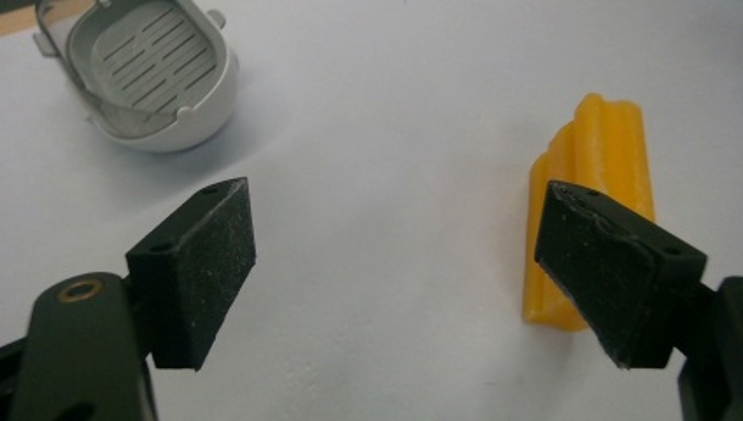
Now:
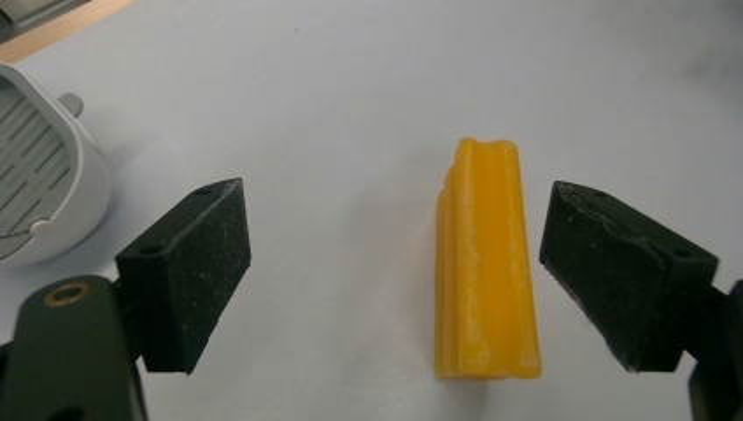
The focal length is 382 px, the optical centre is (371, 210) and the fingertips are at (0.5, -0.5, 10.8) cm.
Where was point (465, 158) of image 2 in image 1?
[589, 113]
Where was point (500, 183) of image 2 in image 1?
[624, 137]
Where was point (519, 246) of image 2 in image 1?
[643, 204]
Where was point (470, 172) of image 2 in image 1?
[596, 123]
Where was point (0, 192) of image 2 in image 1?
[141, 86]
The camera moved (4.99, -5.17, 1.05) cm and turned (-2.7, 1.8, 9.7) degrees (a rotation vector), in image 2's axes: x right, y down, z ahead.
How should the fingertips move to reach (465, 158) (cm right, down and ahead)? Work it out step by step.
Same point in image 1: (589, 113)
Lens distortion: small
With the camera's turn undone = (589, 113) rotated by (2.7, -1.8, -9.7) degrees = (556, 61)
Disparity in y = 61 - 158 = -97 px
Pixels from centre = 61 - 210 = -149 px
Depth = (focal length · move down - pixels from centre · move ahead) / disparity = (382 · (-5.17) - (-149) · 1.05) / (-97) = (-1974.94 - (-156.45)) / (-97) = -1818.49 / (-97) = 18.7 cm
Right of the camera = (x - centre x) · depth / focal length = (465 - 371) · 18.7 / 382 = 4.6 cm
Down from the camera = (y - centre y) · depth / focal length = (158 - 210) · 18.7 / 382 = -2.5 cm
From the fingertips = (right, down, depth) - fingertips = (4.6, -2.5, 18.7) - (0.5, -0.5, 10.8) = (4.1, -2.0, 7.9) cm
Between the fingers? no
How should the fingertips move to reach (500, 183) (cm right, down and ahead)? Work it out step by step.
Same point in image 1: (624, 137)
Lens distortion: small
With the camera's turn undone = (624, 137) rotated by (2.7, -1.8, -9.7) degrees = (593, 79)
Disparity in y = 79 - 183 = -104 px
Pixels from centre = 79 - 210 = -131 px
Depth = (focal length · move down - pixels from centre · move ahead) / disparity = (382 · (-5.17) - (-131) · 1.05) / (-104) = (-1974.94 - (-137.55)) / (-104) = -1837.39 / (-104) = 17.7 cm
Right of the camera = (x - centre x) · depth / focal length = (500 - 371) · 17.7 / 382 = 6.0 cm
Down from the camera = (y - centre y) · depth / focal length = (183 - 210) · 17.7 / 382 = -1.3 cm
From the fingertips = (right, down, depth) - fingertips = (6.0, -1.3, 17.7) - (0.5, -0.5, 10.8) = (5.5, -0.8, 6.9) cm
Between the fingers? no
